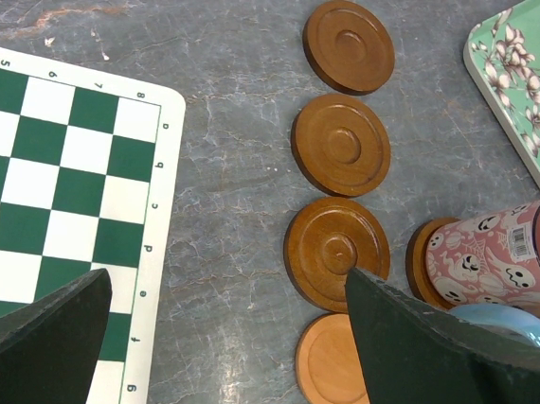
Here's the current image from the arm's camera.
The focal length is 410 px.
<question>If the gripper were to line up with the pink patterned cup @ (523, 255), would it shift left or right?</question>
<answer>right</answer>
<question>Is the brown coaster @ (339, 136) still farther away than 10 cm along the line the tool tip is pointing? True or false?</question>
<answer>true</answer>
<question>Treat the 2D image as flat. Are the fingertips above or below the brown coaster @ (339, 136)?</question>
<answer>below</answer>
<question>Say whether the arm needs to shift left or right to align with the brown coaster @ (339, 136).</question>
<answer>right</answer>
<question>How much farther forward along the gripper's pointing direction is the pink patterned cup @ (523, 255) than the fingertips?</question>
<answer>101 mm</answer>
